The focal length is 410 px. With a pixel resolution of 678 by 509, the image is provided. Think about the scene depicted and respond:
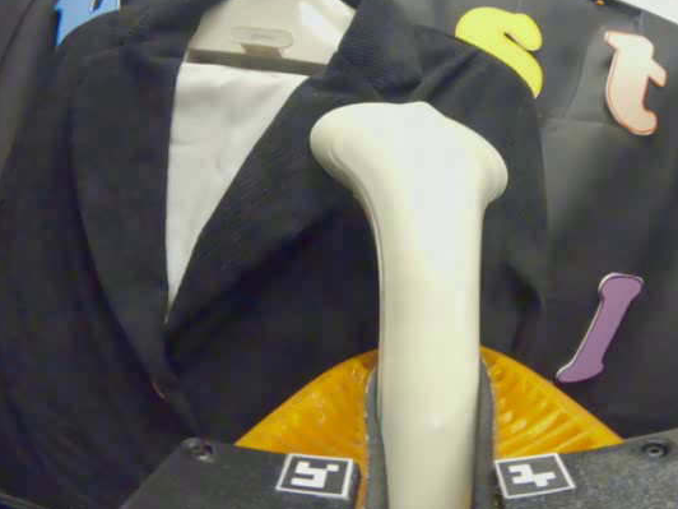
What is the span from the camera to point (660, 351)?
72.8 cm

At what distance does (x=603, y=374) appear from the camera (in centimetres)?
78.4

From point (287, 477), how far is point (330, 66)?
0.742ft

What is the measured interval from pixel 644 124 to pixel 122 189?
3.145 ft

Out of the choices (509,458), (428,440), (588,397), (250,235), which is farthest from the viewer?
(588,397)

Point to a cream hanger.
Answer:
[278,19]

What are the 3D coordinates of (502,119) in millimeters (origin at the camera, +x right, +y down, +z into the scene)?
(106, -101, 240)

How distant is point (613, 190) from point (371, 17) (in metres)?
0.733

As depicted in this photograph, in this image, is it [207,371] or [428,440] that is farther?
[207,371]

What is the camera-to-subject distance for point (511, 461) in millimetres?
68

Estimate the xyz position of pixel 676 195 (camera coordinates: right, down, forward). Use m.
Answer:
(0.768, -0.123, 0.705)

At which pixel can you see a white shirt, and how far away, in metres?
(221, 152), 0.218 metres

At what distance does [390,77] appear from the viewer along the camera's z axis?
0.729 feet

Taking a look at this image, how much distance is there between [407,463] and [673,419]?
1092mm

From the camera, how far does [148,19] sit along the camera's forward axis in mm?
218

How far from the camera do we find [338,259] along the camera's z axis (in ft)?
0.727

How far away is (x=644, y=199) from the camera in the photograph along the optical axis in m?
0.706

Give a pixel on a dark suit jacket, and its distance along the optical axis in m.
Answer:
(297, 281), 0.221 m

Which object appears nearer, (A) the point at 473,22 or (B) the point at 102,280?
(B) the point at 102,280

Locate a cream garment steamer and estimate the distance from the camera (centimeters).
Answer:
(422, 294), 11.7 centimeters

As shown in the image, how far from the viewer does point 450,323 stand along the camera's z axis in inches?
4.48
